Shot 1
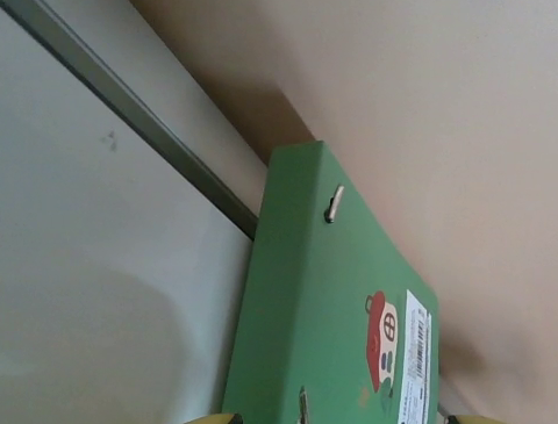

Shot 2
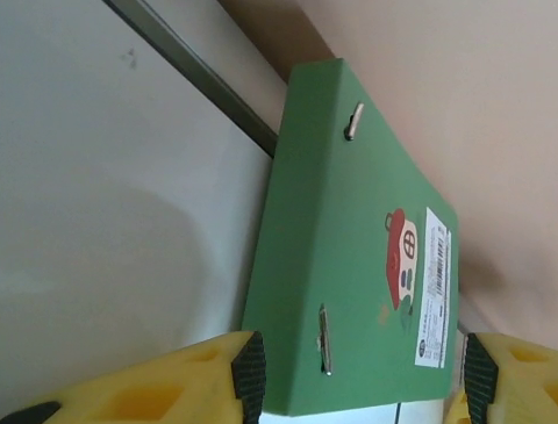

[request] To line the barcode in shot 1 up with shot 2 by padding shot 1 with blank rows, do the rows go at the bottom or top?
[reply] Bottom
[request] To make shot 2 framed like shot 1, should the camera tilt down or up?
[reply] Up
